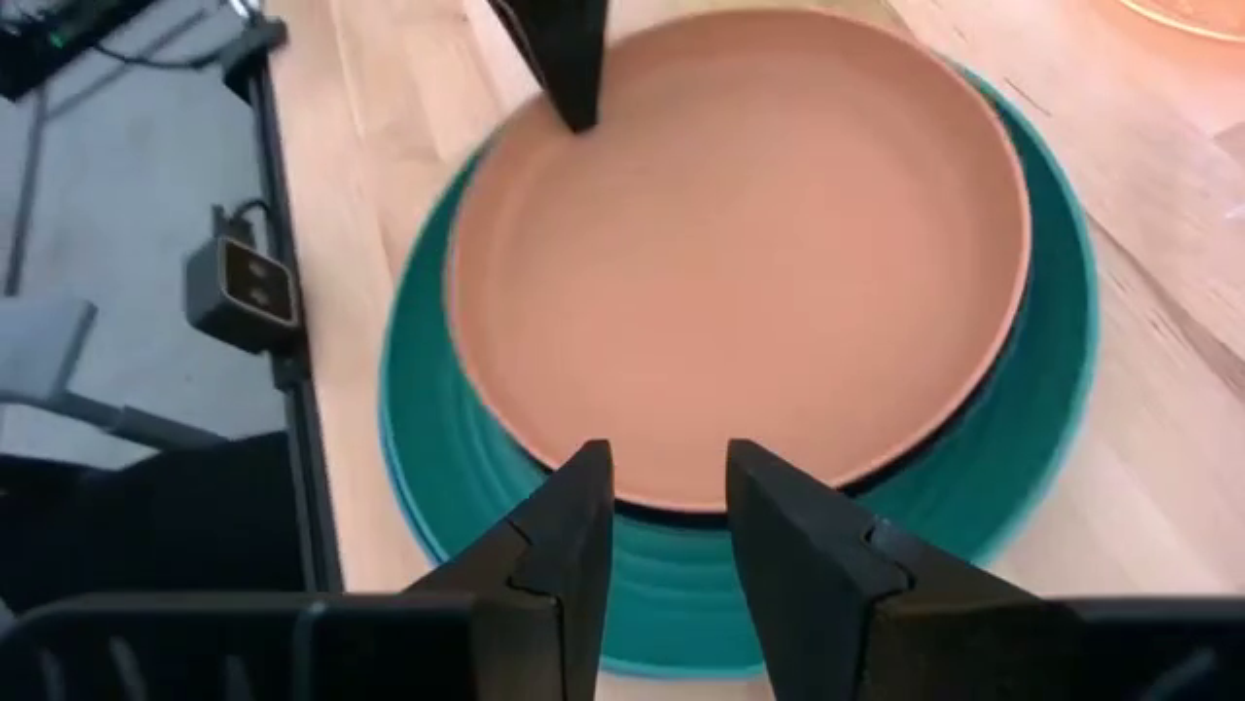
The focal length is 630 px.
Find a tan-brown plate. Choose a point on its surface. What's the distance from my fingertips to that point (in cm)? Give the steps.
Where the fingertips would meet: pixel (680, 462), depth: about 10.9 cm
Tan-brown plate: pixel (742, 259), depth: about 22.9 cm
Ahead = object depth - fingertip depth = 22.9 - 10.9 = 12.0 cm
Right of the fingertips: about 3.4 cm
Down from the fingertips: about -5.3 cm
Straight-line distance = sqrt(ahead^2 + right^2 + down^2) = sqrt(12.0^2 + 3.4^2 + (-5.3)^2) = 13.6 cm
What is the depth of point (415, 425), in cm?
25.5
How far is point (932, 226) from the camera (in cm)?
20.8
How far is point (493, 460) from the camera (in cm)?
25.6
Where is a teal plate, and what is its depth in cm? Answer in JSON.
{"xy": [961, 495], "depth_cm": 19.5}
